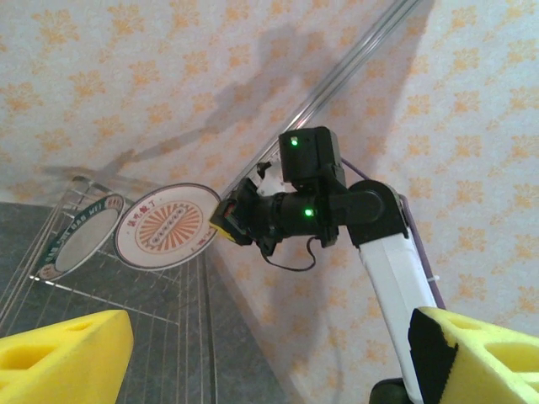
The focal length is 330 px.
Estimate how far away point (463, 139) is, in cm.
67.9
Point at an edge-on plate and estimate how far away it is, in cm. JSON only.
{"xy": [163, 231], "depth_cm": 53.6}
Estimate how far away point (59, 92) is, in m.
0.519
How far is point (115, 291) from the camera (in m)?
0.640
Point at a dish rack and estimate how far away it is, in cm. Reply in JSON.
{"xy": [171, 369], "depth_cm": 60.5}
